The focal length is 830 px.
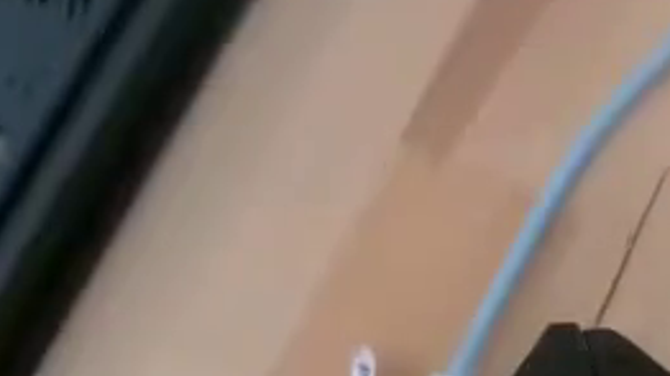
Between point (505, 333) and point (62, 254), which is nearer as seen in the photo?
point (505, 333)

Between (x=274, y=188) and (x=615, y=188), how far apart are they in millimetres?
76

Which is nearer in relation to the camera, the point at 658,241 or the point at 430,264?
the point at 658,241

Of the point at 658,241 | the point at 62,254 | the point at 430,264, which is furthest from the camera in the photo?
the point at 62,254

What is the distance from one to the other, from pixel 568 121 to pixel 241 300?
0.08 meters

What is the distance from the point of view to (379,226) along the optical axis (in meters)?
0.18

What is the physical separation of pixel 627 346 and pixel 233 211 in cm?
11.7

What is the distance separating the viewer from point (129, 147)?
0.20m

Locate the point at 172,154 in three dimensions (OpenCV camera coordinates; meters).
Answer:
(-0.036, -0.008, 0.207)

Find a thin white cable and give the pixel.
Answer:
[548, 211]

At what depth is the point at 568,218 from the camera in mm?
159

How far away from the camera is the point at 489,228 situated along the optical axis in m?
0.17

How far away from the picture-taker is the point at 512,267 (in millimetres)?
158

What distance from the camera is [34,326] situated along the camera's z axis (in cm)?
20.1

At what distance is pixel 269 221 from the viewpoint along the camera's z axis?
190mm

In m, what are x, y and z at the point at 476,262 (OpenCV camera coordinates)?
(0.029, 0.015, 0.165)

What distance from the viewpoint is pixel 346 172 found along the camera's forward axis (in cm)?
18.5

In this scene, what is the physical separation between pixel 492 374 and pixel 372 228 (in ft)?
0.14
